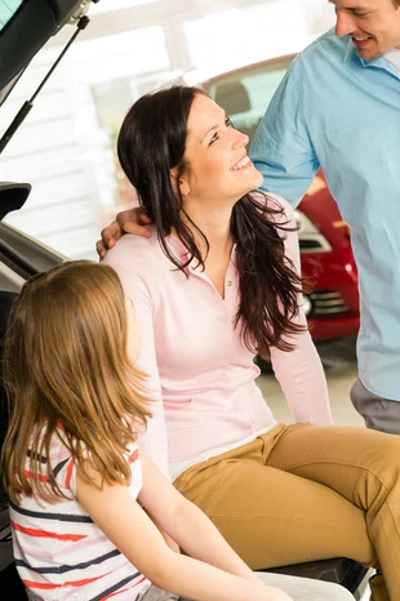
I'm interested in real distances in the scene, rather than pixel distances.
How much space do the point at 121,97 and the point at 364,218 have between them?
16.4 feet

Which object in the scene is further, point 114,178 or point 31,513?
point 114,178

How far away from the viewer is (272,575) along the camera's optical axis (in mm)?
1553

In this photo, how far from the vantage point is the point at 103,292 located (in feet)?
4.77

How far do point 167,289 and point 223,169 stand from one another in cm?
22

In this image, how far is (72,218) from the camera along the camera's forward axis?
678 centimetres

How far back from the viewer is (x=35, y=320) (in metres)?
1.44

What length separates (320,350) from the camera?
15.7 ft

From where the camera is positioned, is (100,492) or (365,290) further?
(365,290)

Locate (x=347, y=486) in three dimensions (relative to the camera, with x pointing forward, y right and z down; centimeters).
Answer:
(165, 23, 29)

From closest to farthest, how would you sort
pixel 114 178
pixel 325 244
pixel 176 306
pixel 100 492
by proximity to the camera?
1. pixel 100 492
2. pixel 176 306
3. pixel 325 244
4. pixel 114 178

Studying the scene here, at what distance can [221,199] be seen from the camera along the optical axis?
1.79 meters

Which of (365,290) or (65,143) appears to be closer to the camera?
(365,290)

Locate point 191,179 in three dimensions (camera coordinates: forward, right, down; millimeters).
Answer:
(1806, -15, -209)

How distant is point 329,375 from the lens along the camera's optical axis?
4.43 meters

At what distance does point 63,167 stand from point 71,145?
15 centimetres

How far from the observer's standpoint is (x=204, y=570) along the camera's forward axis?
4.71 ft

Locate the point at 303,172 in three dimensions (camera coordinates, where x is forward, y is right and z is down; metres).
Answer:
(2.05, 0.20, -0.25)

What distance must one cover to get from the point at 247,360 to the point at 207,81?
132 inches

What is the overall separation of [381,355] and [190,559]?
0.64 meters

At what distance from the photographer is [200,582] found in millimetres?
1427

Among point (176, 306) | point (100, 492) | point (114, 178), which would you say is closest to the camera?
point (100, 492)

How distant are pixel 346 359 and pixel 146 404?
3156 mm
